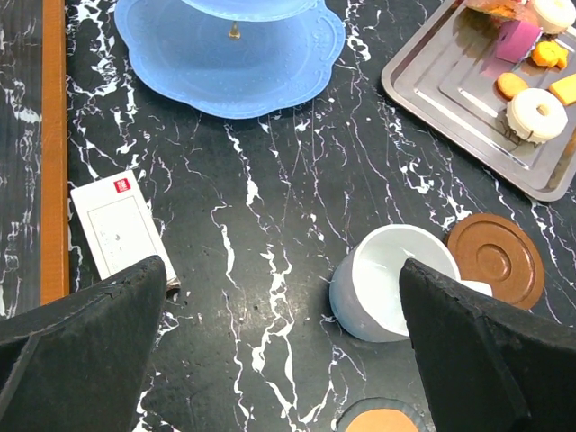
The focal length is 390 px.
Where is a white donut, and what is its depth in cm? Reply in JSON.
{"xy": [537, 117], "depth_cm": 45.7}
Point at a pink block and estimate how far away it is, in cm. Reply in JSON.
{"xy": [518, 31], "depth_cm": 49.9}
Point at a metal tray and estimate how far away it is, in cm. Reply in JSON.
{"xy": [442, 72], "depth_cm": 50.3}
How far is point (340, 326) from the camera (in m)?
0.363
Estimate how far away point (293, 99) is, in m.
0.432
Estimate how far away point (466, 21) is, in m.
0.547
